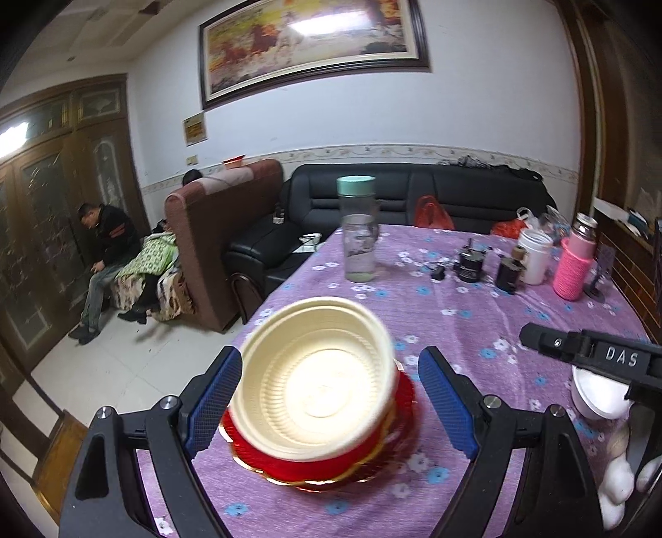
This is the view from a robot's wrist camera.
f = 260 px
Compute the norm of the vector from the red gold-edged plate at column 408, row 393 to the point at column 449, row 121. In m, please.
1.73
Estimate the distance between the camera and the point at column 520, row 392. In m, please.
0.24
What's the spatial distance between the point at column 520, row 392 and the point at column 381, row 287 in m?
0.32
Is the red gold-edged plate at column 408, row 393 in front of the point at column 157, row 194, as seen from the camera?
yep
